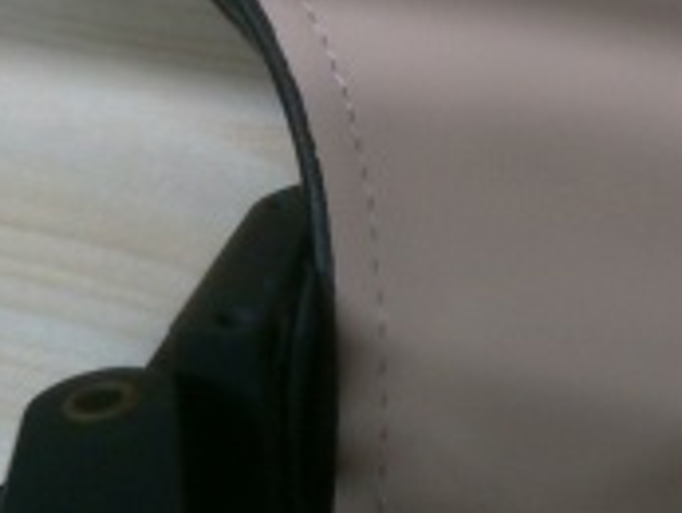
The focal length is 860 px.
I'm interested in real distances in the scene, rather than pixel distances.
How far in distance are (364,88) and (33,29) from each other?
83 millimetres

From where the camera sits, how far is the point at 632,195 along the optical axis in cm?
7.4

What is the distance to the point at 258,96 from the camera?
0.134 metres

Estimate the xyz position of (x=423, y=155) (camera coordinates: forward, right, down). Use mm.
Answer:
(77, 8, -9)

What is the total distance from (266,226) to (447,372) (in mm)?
26

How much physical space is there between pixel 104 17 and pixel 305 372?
82mm

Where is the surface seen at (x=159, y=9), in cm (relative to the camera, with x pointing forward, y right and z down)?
(13.5, -2.8, -3.8)

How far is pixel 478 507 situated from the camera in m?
0.078

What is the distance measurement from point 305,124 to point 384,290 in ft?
0.055

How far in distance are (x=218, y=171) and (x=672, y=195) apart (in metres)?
0.081

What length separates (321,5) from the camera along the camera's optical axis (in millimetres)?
76

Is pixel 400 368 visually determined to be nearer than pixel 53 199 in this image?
Yes

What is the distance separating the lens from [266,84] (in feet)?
0.439

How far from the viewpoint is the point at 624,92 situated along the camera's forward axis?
0.241ft

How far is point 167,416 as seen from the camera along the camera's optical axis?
0.068 meters

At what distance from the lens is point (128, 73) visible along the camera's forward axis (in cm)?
13.8

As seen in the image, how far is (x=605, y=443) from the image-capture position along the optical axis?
7.6cm

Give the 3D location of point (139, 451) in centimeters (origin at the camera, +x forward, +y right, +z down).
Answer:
(6.4, -1.4, 1.4)

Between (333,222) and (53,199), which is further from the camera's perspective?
(53,199)

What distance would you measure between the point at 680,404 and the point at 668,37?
3.3 centimetres
